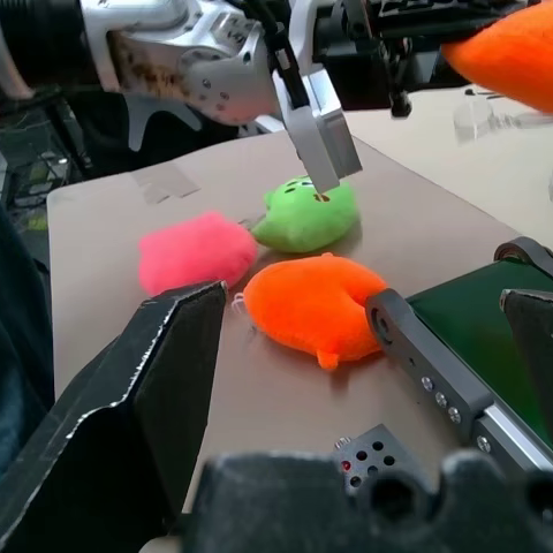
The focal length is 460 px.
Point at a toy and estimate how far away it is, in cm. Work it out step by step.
Pixel: (308, 302)
Opposite edges: (295, 348), (346, 259)
Apparent size = √((346 - 295)² + (348 - 259)²) = 103 px
Real size ≈ 7.4 cm
Distance from the camera = focal length × real size / apparent size = 460 × 7.4 / 103 = 33.0 cm
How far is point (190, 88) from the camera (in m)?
0.27
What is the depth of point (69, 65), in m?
0.26
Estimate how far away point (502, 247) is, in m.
0.30
